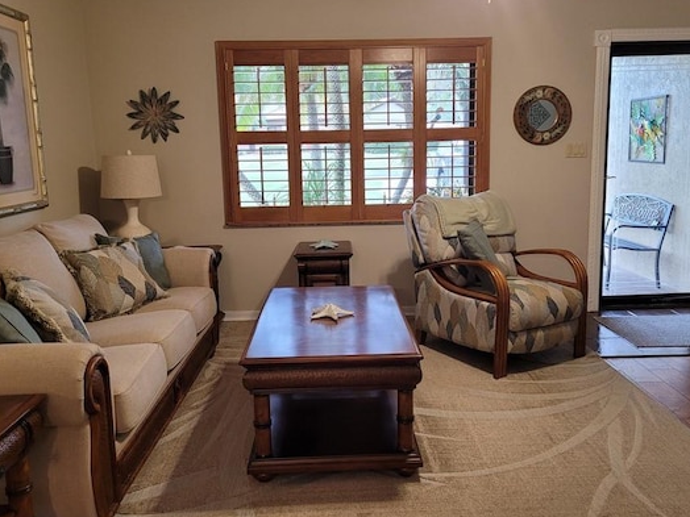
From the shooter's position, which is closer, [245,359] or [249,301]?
[245,359]

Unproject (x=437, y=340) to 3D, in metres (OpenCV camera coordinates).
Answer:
(0.64, 0.57, 4.13)

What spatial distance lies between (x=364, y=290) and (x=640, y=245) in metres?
3.82

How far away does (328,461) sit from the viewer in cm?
238

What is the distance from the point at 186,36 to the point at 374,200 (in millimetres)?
1842

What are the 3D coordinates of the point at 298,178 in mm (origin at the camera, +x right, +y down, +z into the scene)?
(-357, -616, 4580)

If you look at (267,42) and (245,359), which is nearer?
(245,359)

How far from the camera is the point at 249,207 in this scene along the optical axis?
4.62m

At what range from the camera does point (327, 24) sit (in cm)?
438

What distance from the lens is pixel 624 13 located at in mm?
4396

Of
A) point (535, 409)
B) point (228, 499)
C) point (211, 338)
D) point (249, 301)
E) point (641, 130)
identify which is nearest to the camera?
point (228, 499)

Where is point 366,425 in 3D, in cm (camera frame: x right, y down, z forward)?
(10, 74, 263)

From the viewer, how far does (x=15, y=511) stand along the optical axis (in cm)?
182

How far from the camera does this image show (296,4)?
4358 mm

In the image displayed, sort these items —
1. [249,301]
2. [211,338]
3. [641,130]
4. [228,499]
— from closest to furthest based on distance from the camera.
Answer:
[228,499], [211,338], [249,301], [641,130]

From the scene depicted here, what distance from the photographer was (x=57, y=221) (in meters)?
3.48

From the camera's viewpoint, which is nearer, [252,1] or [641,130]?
[252,1]

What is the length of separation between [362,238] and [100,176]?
2.02 meters

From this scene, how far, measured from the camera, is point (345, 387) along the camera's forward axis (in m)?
2.35

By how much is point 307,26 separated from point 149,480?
3.29m

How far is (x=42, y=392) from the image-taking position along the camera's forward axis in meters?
1.91

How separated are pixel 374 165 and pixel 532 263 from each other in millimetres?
1499

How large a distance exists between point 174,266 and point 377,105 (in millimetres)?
1911
